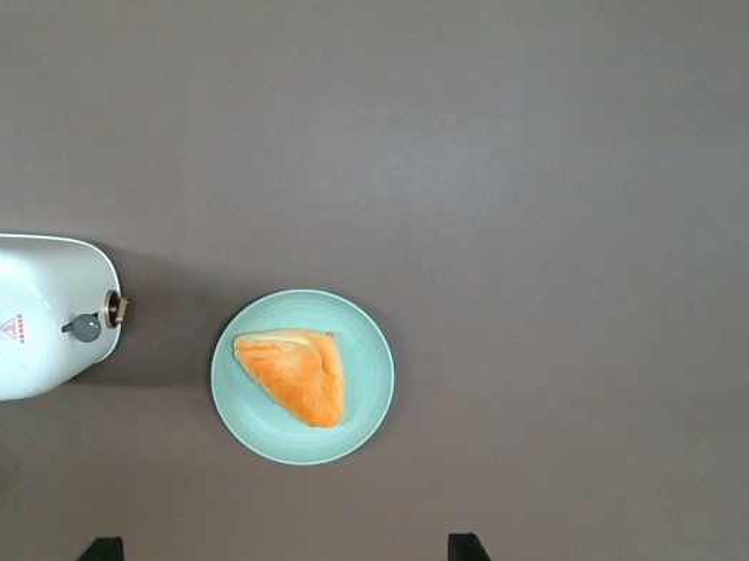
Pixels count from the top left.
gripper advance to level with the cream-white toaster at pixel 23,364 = 11.3 inches
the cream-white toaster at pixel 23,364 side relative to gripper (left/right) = left
